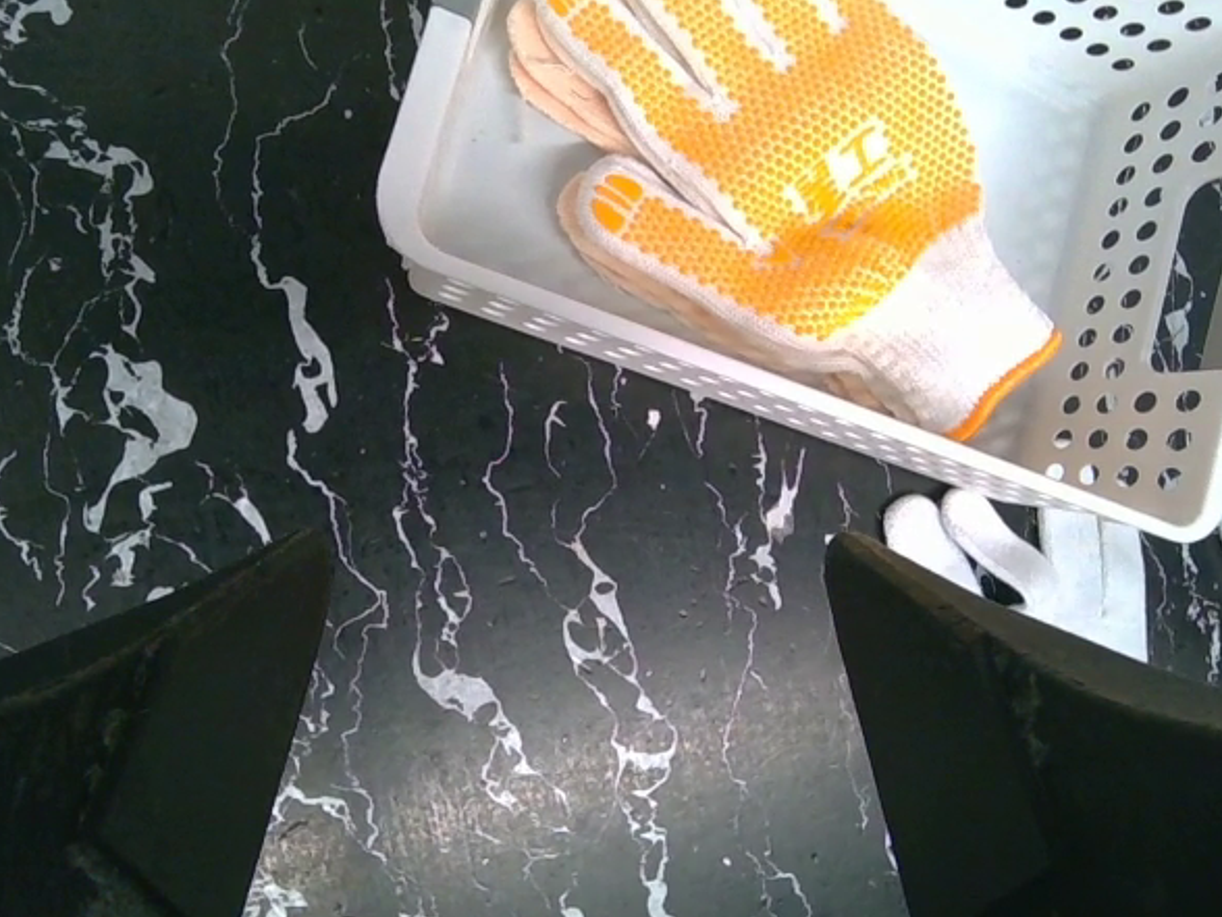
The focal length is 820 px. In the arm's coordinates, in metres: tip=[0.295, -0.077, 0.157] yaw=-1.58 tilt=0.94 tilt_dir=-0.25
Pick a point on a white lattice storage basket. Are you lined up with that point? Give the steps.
White lattice storage basket: pixel (1102, 65)
Spot straight below the gripper: (454, 514)
Error right in the picture ≈ 0.271 m
Error up in the picture ≈ 0.191 m
Picture right, in the arm's axes = (cos(yaw), sin(yaw)) = (cos(-1.58), sin(-1.58)) = (-0.009, -1.000)
Picture up, in the arm's axes = (-sin(yaw), cos(yaw)) = (1.000, -0.009)
Move = error right × picture right + error up × picture up = 0.271 × (-0.009, -1.000) + 0.191 × (1.000, -0.009) = (0.189, -0.273) m
New position = tip + move = (0.295, -0.077) + (0.189, -0.273) = (0.484, -0.350) m
Length of the move = √(0.189² + (-0.273)²) = 0.332 m
Lined up (within 0.02 m)? 0.332 ≥ 0.02, so no
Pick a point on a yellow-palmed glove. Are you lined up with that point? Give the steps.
Yellow-palmed glove: pixel (801, 217)
Spot straight below the gripper: (454, 514)
Error right in the picture ≈ 0.116 m
Error up in the picture ≈ 0.106 m
Picture right, in the arm's axes = (cos(yaw), sin(yaw)) = (cos(-1.58), sin(-1.58)) = (-0.009, -1.000)
Picture up, in the arm's axes = (-sin(yaw), cos(yaw)) = (1.000, -0.009)
Move = error right × picture right + error up × picture up = 0.116 × (-0.009, -1.000) + 0.106 × (1.000, -0.009) = (0.105, -0.117) m
New position = tip + move = (0.295, -0.077) + (0.105, -0.117) = (0.400, -0.194) m
Length of the move = √(0.105² + (-0.117)²) = 0.157 m
Lined up (within 0.02 m)? 0.157 ≥ 0.02, so no
